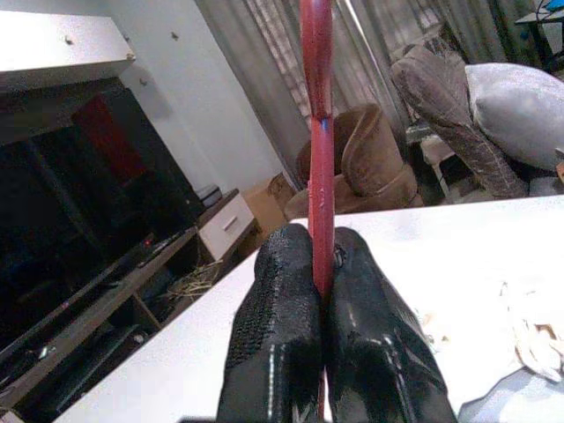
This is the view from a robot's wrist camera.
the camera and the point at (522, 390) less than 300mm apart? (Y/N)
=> Y
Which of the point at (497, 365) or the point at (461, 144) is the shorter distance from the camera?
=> the point at (497, 365)
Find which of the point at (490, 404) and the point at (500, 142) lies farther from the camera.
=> the point at (500, 142)
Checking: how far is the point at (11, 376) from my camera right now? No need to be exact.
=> 1086mm
